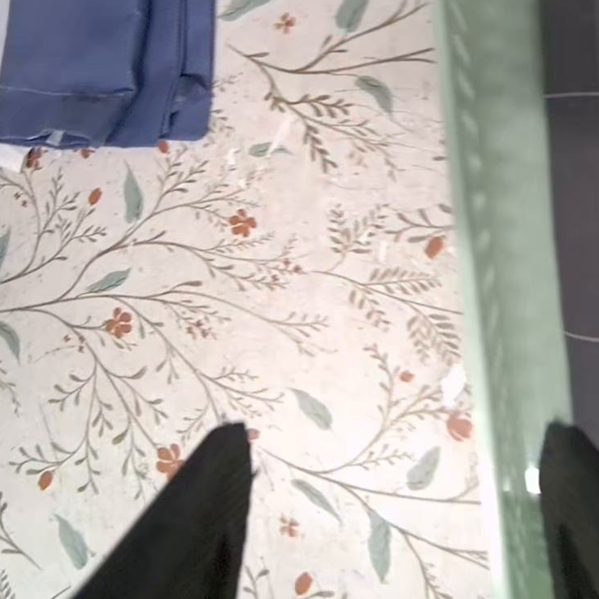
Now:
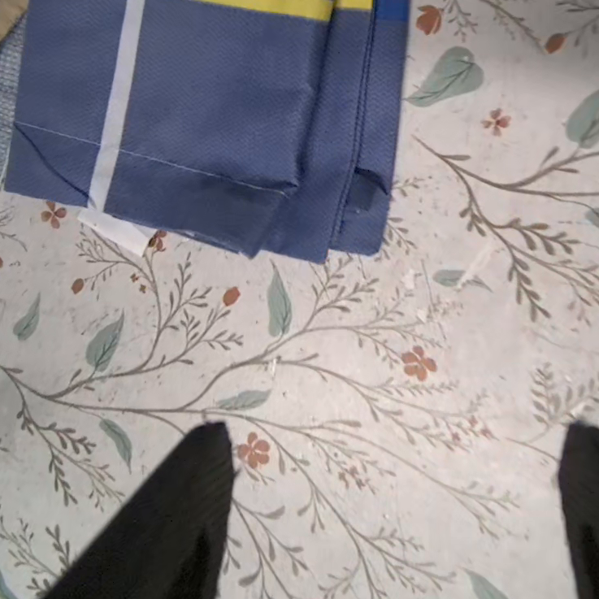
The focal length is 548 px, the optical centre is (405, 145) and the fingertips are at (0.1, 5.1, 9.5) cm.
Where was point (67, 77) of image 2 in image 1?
out of view
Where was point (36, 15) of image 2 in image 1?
out of view
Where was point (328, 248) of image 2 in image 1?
[164, 138]
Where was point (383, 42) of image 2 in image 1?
out of view
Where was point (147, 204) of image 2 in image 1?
[19, 122]
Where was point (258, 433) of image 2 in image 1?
[121, 307]
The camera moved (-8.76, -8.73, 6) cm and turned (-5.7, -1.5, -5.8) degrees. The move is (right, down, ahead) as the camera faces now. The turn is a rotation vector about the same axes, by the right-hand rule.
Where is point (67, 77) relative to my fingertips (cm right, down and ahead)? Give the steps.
Same point in image 1: out of view, so can't triangulate
Depth by eye ≈ 25.3 cm
Right of the camera ≈ -15.6 cm
Down from the camera ≈ -2.9 cm
From the fingertips = (right, down, depth) − fingertips = (-15.6, -2.9, 25.3) − (0.1, 5.1, 9.5) = (-15.7, -8.0, 15.8) cm
Between the fingers? no
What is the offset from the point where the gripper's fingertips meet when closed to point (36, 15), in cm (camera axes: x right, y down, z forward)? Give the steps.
Same point in image 1: out of view, so can't triangulate
Depth by eye ≈ 25.7 cm
Right of the camera ≈ -17.3 cm
Down from the camera ≈ -5.7 cm
From the fingertips = (right, down, depth) − fingertips = (-17.3, -5.7, 25.7) − (0.1, 5.1, 9.5) = (-17.4, -10.8, 16.2) cm
Between the fingers? no
